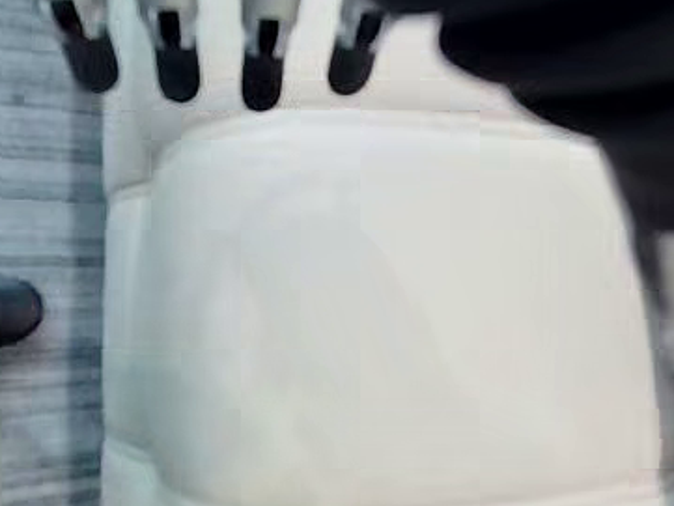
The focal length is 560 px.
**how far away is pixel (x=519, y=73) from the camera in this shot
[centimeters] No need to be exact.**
about 8 cm

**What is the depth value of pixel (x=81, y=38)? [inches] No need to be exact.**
about 5 in

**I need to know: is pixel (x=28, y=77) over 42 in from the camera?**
no

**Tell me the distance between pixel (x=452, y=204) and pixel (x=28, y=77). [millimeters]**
about 483 mm

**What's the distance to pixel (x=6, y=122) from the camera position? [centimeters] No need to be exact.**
about 53 cm

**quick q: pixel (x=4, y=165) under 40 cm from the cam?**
no

